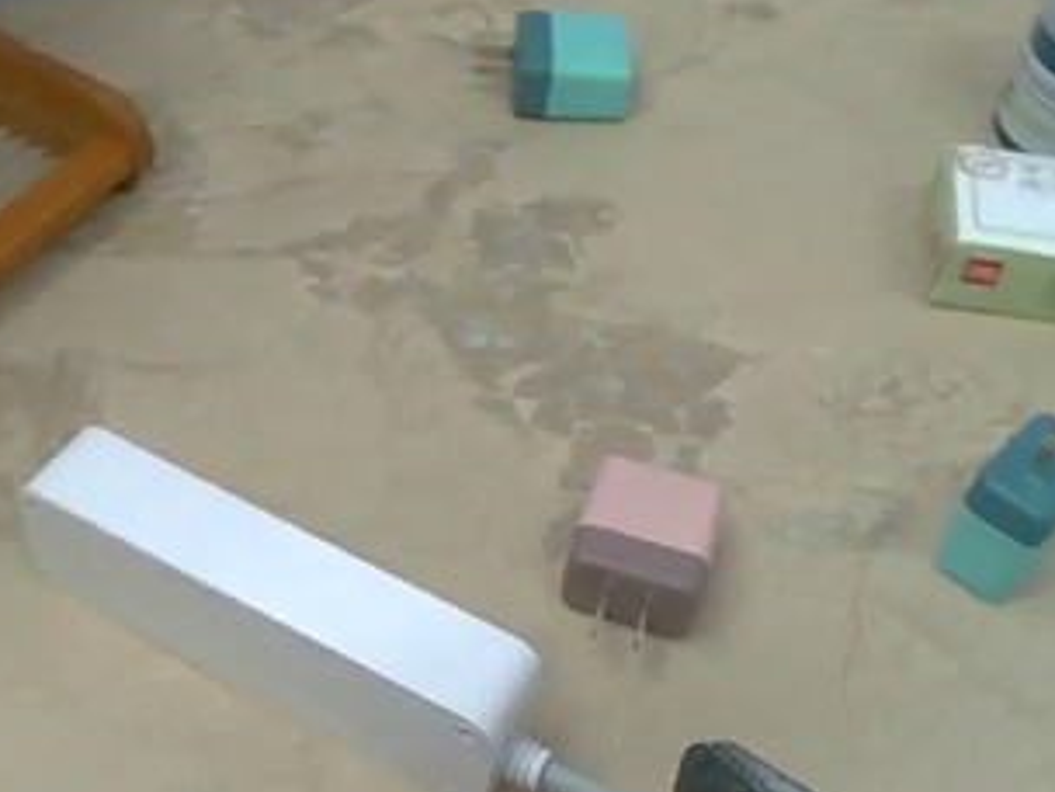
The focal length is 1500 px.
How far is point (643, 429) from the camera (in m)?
0.511
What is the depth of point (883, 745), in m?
0.439
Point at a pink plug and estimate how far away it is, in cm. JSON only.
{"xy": [647, 540], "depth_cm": 44.9}
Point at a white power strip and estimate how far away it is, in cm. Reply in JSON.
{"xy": [272, 613], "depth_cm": 40.6}
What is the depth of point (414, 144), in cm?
60.0
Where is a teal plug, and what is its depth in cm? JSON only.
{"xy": [1025, 505], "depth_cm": 43.6}
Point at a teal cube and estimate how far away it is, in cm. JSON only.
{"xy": [570, 67], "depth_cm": 59.0}
